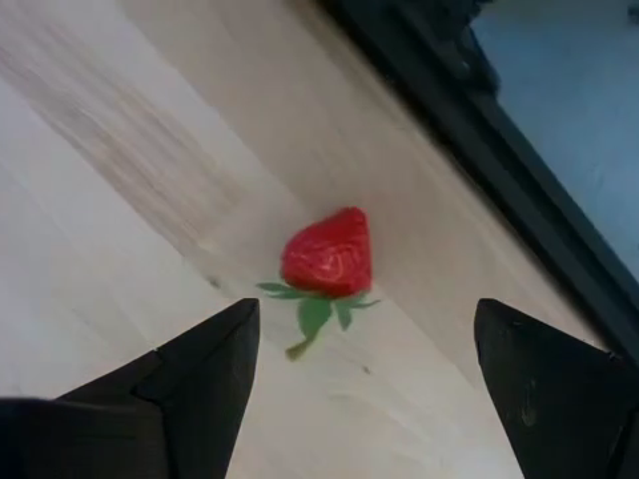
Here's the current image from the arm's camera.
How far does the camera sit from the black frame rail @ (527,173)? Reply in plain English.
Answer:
In camera coordinates, the black frame rail @ (527,173) has a depth of 14.7 centimetres.
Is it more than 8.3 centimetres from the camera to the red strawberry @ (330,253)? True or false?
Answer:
True
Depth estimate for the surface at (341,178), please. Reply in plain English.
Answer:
The camera sees the surface at (341,178) at a depth of 15.8 centimetres.
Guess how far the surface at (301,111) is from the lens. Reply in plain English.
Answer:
The surface at (301,111) sits 15.4 centimetres from the camera.
